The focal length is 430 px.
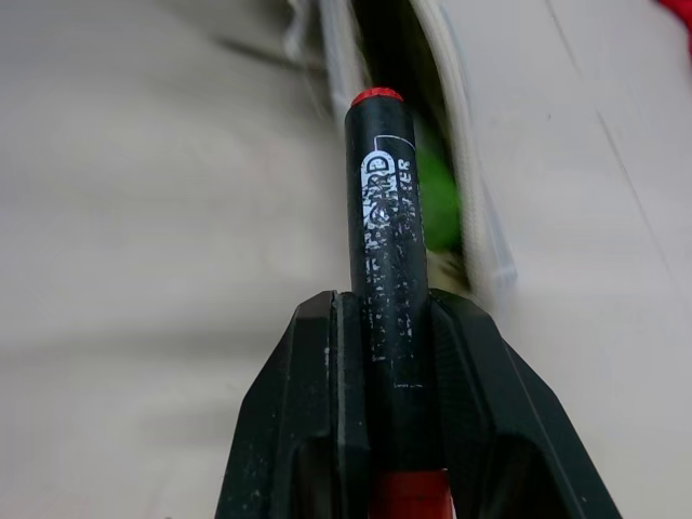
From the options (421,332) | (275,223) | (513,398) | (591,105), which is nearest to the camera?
(513,398)

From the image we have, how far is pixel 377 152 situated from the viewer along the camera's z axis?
98mm

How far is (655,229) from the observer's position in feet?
0.936

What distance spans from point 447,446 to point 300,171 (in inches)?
6.05

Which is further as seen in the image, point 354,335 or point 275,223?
point 275,223

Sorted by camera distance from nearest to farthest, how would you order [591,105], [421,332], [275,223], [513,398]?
[513,398] < [421,332] < [275,223] < [591,105]

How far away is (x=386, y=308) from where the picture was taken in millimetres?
84

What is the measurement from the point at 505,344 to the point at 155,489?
0.129 m

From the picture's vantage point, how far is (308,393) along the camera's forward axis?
0.062 meters

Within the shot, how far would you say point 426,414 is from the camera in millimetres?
76

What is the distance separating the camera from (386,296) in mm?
85

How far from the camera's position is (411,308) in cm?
8.4

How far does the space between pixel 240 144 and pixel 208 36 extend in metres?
0.063

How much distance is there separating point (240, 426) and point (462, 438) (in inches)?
1.31

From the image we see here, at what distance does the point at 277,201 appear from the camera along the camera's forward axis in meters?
0.193

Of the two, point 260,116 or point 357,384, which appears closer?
point 357,384

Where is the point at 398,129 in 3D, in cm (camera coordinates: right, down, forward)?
(1.4, -3.1, 10.1)

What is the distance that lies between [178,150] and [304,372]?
0.152 metres

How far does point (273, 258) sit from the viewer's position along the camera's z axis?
0.599 ft

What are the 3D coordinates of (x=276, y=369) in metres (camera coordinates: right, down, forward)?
(-0.011, 0.018, 0.070)

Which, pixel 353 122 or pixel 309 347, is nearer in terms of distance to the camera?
pixel 309 347

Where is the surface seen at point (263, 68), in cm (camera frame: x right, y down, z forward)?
(-3.9, -9.6, 21.3)
